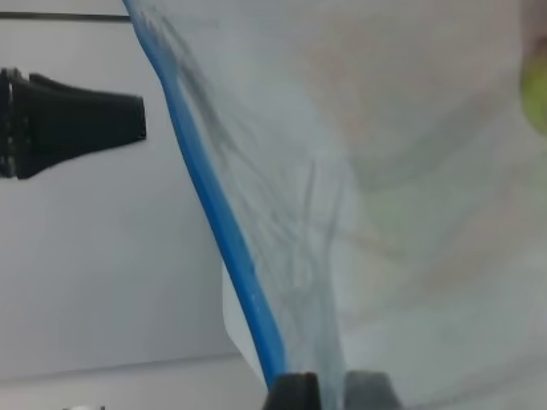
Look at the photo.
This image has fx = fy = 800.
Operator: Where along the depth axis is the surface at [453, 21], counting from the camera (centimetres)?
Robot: Roughly 39.4cm.
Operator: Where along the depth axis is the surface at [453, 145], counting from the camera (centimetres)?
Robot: Roughly 38.5cm.
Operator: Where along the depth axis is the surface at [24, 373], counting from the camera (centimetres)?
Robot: Roughly 95.1cm.
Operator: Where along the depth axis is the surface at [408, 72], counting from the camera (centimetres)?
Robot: Roughly 40.8cm.
